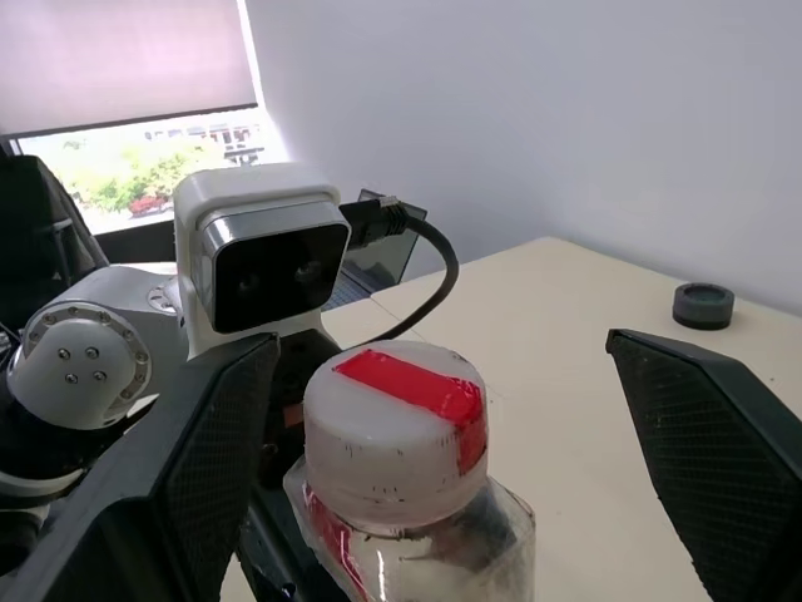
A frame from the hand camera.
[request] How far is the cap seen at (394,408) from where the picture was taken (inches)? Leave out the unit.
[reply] 3.6
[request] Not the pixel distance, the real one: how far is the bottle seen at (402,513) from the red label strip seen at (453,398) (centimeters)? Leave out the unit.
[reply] 2.3
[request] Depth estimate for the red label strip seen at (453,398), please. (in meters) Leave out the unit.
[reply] 0.093
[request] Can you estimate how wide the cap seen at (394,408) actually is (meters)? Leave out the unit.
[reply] 0.035
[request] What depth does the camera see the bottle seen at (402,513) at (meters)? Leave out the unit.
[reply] 0.090
